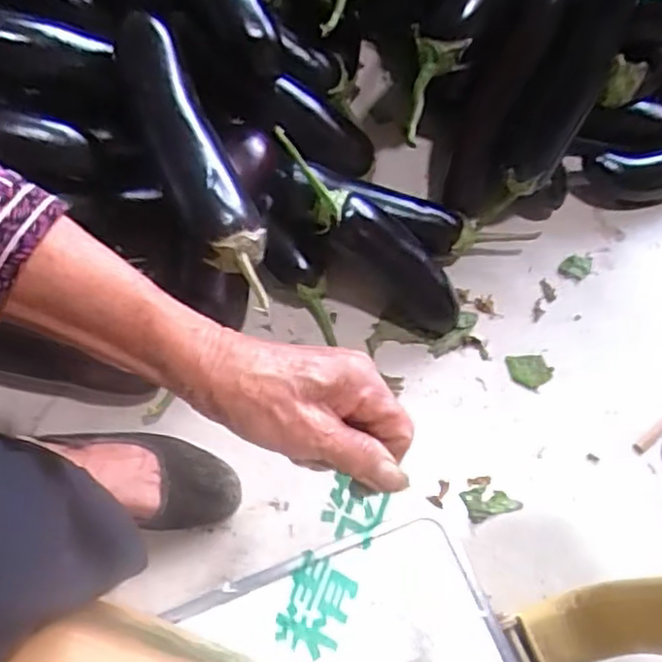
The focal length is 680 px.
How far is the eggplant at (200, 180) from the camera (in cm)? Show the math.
Endpoints: (122, 21), (267, 313)
True size ≈ 28.3 cm
Size in pixels = √((267 - 122)² + (313 - 21)²) = 326 px
Distance = focal length · true size / size in pixels = 680 · 28.3 / 326 = 59.0 cm
